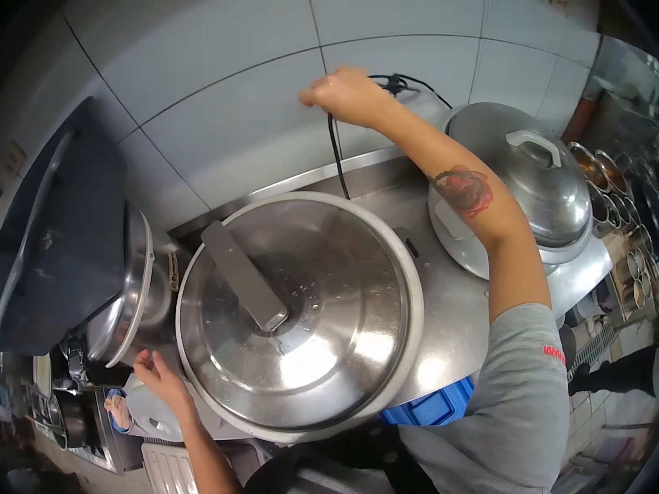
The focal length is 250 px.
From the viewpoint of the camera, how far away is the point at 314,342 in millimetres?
315

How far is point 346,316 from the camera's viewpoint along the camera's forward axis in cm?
32.5

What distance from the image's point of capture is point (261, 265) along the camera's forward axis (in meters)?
0.37

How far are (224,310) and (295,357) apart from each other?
0.435ft

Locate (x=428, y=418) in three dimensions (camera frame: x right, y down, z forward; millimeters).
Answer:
(336, 572, 661)

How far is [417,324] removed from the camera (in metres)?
0.34

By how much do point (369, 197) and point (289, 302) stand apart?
52.6 cm

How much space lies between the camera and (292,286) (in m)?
0.35

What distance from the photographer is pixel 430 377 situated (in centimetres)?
74.8

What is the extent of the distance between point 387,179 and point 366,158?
22.8 cm

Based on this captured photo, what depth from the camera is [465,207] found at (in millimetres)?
260

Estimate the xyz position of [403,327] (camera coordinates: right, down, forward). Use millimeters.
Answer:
(104, 112, 332)

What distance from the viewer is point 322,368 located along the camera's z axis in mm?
305

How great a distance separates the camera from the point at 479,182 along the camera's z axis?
24.0 centimetres

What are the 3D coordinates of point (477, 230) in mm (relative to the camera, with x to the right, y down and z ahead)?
(177, -21, 266)
